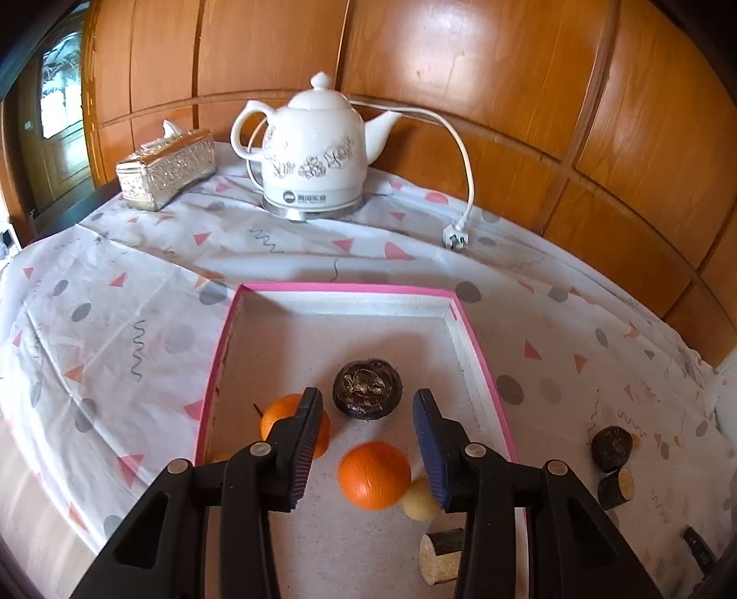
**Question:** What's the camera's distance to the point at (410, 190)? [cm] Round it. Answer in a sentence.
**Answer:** Relative to the camera, the point at (410, 190) sits at a depth of 41 cm.

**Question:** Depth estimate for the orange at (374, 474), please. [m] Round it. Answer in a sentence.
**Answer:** The distance between the lens and the orange at (374, 474) is 0.12 m.

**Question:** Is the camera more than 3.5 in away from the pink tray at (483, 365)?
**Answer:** yes

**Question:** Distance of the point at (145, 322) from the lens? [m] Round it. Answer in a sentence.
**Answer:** In camera coordinates, the point at (145, 322) has a depth of 0.21 m.

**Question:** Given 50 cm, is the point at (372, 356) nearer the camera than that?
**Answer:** yes

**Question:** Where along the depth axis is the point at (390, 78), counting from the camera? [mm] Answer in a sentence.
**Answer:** Looking through the camera, the point at (390, 78) is about 313 mm away.

